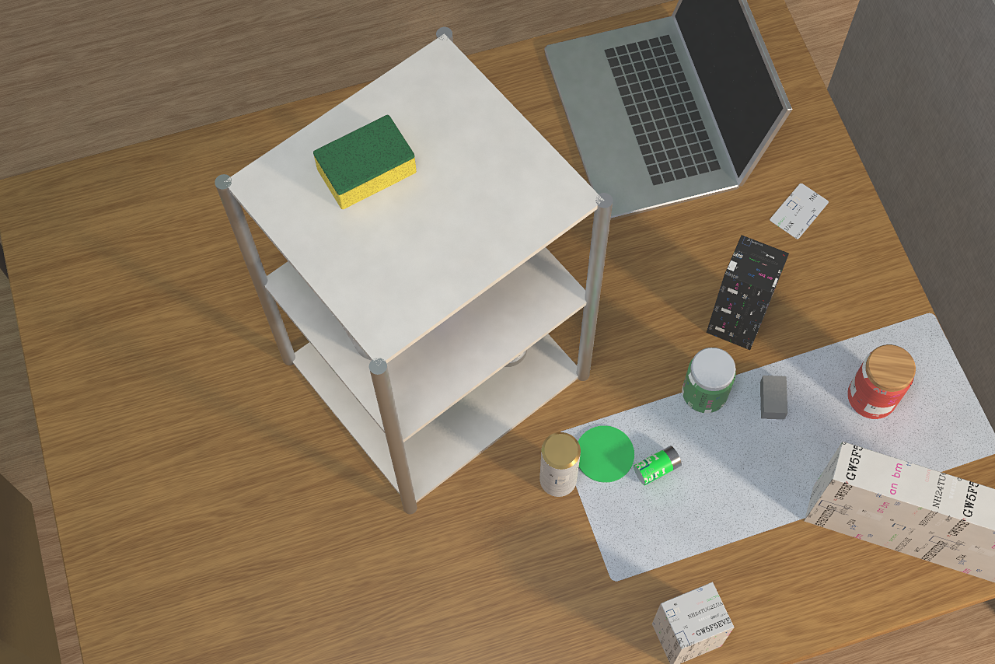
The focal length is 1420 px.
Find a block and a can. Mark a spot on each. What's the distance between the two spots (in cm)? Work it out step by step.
Block: at (773, 397), depth ≈ 205.6 cm
Can: at (560, 464), depth ≈ 190.6 cm
Offset in the image plane ≈ 32.7 cm
Depth offset = 205.6 − 190.6 = 15.0 cm
Total distance = √(offset in the image plane² + depth offset²) = √(32.7² + 15.0²) = 36.0 cm
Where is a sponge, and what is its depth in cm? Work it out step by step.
Position in the image: (364, 162)
Edge pixels: (325, 181), (405, 141)
Size in pixels = √((405 − 325)² + (181 − 141)²) = 89 px
Actual size ≈ 10.1 cm
Depth = focal length × actual size ÷ size in pixels = 1420 × 10.1 ÷ 89 = 161.1 cm
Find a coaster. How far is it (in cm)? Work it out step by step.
Position in the image: (605, 454)
Edge pixels: (606, 426), (606, 482)
Size in pixels = 482 − 426 = 56 px
Actual size ≈ 8.3 cm
Depth = focal length × actual size ÷ size in pixels = 1420 × 8.3 ÷ 56 = 210.5 cm
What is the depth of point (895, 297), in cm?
214.9
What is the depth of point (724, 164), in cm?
223.1
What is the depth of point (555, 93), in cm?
230.1
